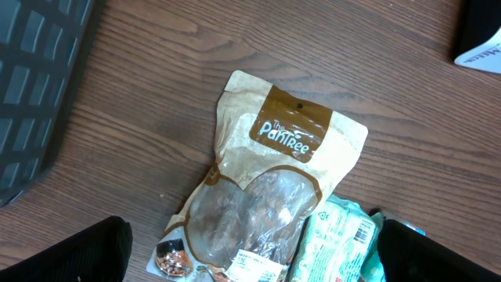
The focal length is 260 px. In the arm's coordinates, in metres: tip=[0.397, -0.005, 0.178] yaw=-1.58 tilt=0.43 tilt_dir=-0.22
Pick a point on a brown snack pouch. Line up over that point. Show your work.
Brown snack pouch: at (258, 188)
Where the gripper would land: (235, 171)
Offset right in the picture: about 0.022 m
Offset up in the picture: about -0.017 m
Picture right, in the arm's axes = (cos(yaw), sin(yaw)) = (cos(-1.58), sin(-1.58)) = (-0.009, -1.000)
Picture up, in the arm's axes = (-sin(yaw), cos(yaw)) = (1.000, -0.009)
Move = offset right * picture right + offset up * picture up = 0.022 * (-0.009, -1.000) + (-0.017) * (1.000, -0.009) = (-0.017, -0.022) m
New position = tip + move = (0.397, -0.005) + (-0.017, -0.022) = (0.380, -0.027) m
Distance to move = sqrt((-0.017)^2 + (-0.022)^2) = 0.028 m
Already lined up (within 0.02 m)? 0.028 >= 0.02, so no
